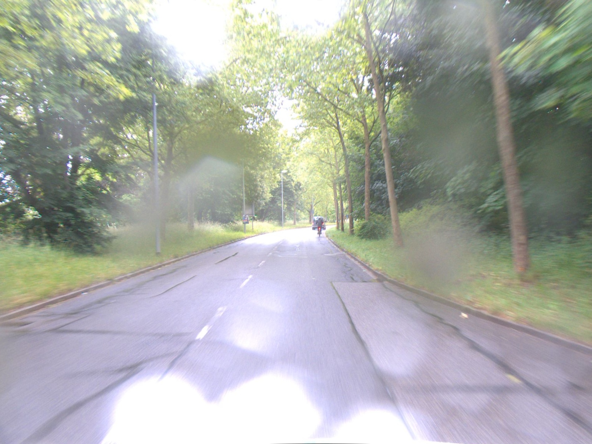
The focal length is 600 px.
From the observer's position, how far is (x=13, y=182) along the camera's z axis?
2029cm

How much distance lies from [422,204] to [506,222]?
18.4 meters

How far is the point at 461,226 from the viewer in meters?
21.5

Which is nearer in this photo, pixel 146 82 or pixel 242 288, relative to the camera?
pixel 242 288

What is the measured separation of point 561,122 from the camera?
13110mm

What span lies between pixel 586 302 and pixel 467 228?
12.0 meters

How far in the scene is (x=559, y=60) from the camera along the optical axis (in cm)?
599

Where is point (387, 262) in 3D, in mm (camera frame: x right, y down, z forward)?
(2567, 1086, 16628)

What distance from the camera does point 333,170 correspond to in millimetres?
62696

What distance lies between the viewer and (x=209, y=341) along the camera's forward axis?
783cm

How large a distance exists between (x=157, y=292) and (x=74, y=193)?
33.9ft

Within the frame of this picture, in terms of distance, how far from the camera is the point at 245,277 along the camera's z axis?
53.6ft

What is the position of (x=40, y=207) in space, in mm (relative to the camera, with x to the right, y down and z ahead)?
(-9972, -557, 23737)

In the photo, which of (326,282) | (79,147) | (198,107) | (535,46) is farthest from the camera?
(198,107)

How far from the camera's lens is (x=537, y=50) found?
6207mm

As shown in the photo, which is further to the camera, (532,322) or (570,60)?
(532,322)

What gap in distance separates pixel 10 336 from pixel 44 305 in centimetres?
274

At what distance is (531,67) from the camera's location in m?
6.12

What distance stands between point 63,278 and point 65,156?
7552mm

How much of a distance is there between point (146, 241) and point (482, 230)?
1813 centimetres

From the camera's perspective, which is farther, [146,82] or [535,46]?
[146,82]

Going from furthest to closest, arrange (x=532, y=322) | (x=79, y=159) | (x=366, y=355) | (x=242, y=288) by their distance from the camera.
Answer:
(x=79, y=159)
(x=242, y=288)
(x=532, y=322)
(x=366, y=355)

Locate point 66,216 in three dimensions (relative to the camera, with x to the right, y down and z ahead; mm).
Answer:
(-8408, -208, 22246)
